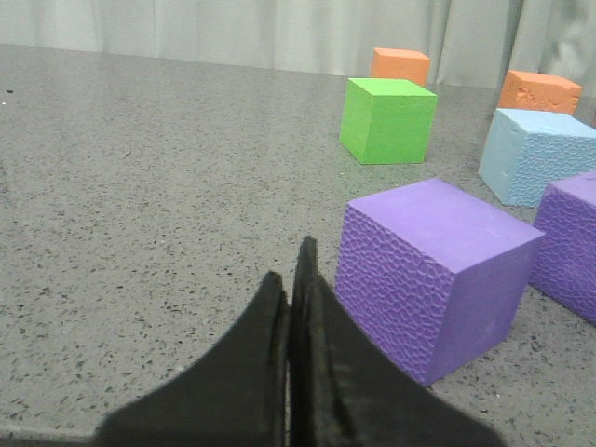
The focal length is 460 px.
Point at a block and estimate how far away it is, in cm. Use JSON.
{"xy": [435, 264], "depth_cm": 16.6}
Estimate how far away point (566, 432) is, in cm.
17.3
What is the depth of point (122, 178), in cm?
33.5
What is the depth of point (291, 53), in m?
0.72
